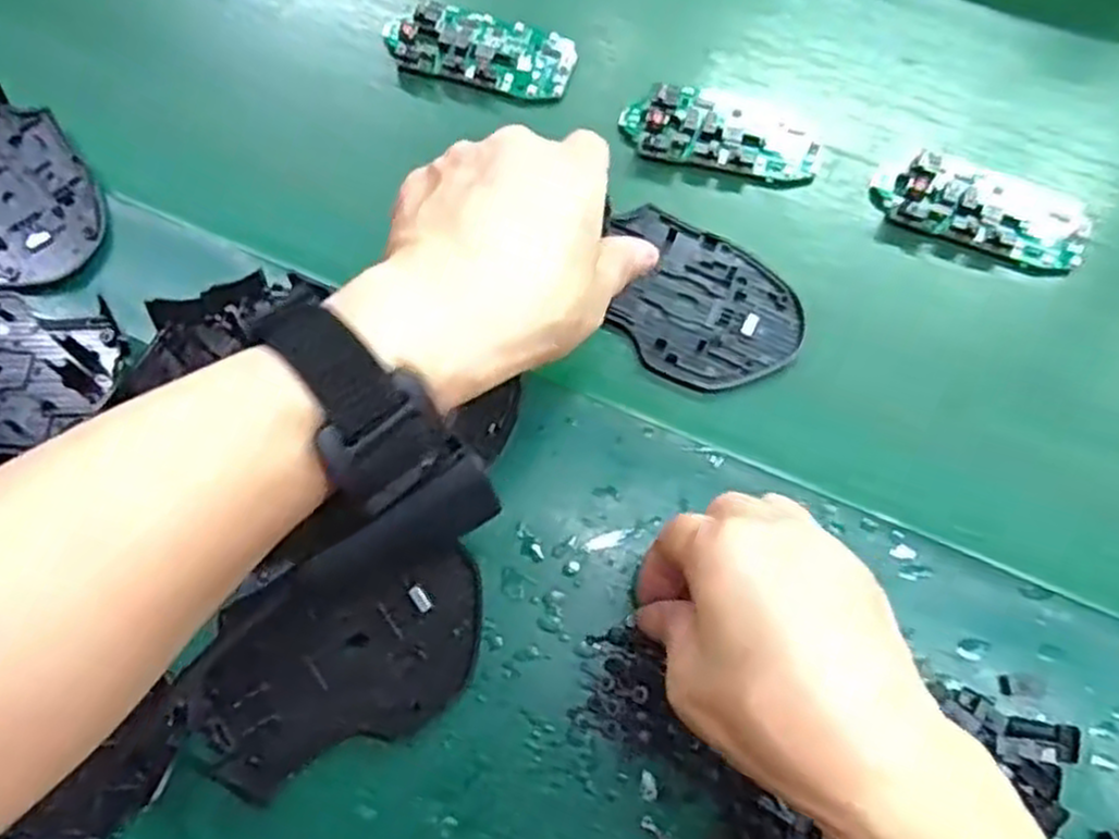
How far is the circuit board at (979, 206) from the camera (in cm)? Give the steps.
Opposite edges: (873, 175), (1086, 250)
Physical size ≈ 10.9 cm
Apparent size = √((1086 - 873)² + (250 - 175)²) = 226 px
Focal length ≈ 840 px
Depth = focal length × physical size / apparent size = 840 × 10.9 / 226 = 40.5 cm
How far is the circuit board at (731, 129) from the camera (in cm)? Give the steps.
Opposite edges: (621, 111), (821, 155)
Physical size ≈ 10.1 cm
Apparent size = √((821 - 621)² + (155 - 111)²) = 205 px
Depth = focal length × physical size / apparent size = 840 × 10.1 / 205 = 41.4 cm
